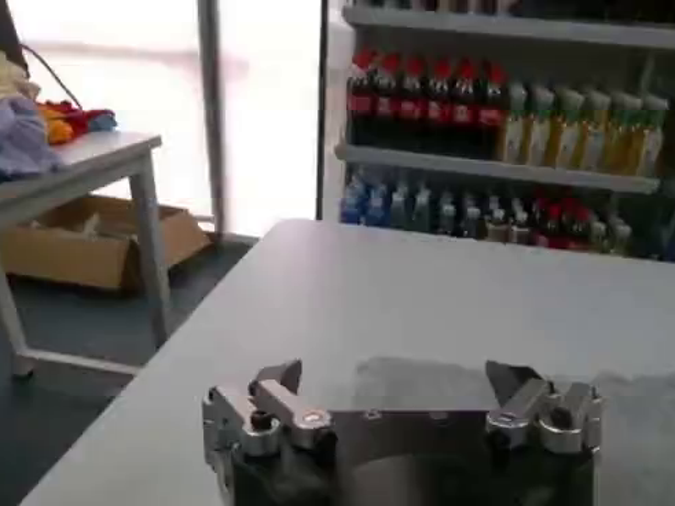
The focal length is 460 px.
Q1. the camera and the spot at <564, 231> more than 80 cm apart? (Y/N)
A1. Y

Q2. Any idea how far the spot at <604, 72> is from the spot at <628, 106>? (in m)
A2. It comes to 0.354 m.

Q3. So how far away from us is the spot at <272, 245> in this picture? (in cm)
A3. Maybe 51.9 cm.

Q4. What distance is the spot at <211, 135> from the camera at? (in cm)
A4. About 200.3 cm.

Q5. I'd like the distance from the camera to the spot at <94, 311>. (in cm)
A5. Roughly 184.0 cm.

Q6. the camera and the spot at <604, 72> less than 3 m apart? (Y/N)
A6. Y

